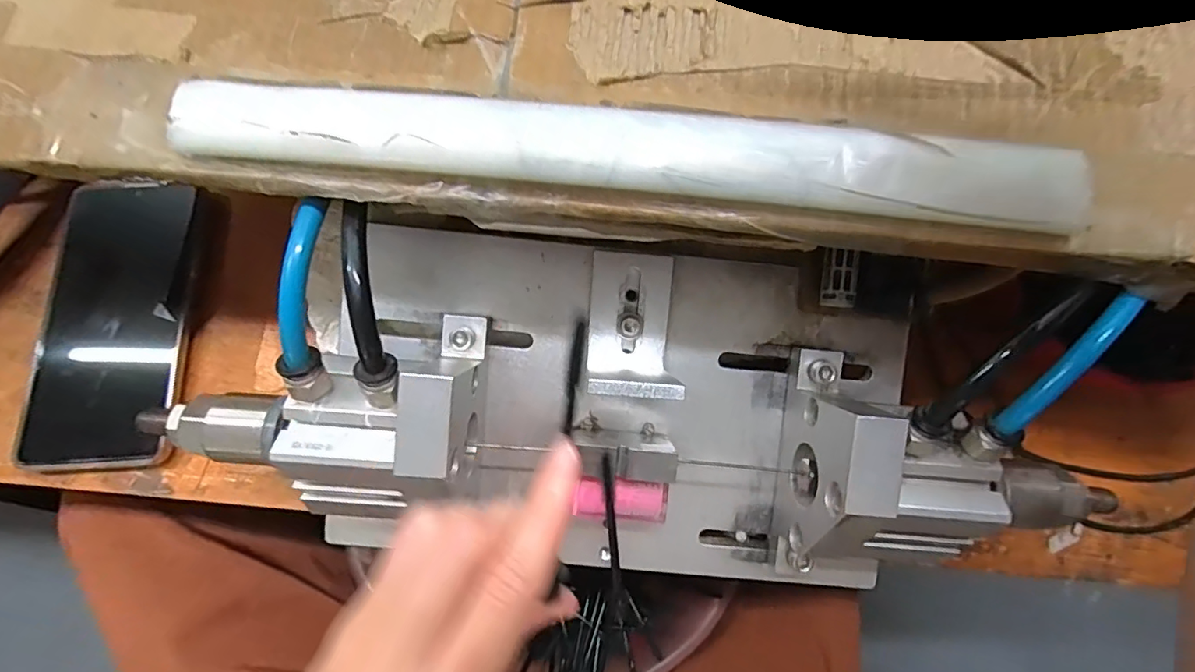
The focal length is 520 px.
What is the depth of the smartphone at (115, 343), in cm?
29.1
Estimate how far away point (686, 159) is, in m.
0.162
